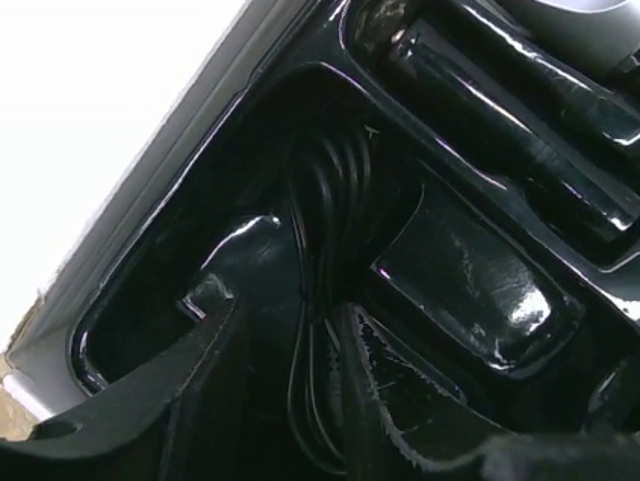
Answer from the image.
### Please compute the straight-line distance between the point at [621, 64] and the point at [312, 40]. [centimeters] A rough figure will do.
approx. 7cm

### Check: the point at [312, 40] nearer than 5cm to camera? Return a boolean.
false

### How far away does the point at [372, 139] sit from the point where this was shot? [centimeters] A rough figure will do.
approx. 16cm

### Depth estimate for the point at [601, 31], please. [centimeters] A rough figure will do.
approx. 12cm

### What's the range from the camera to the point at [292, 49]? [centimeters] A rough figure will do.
approx. 13cm

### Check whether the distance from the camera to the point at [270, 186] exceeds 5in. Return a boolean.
true

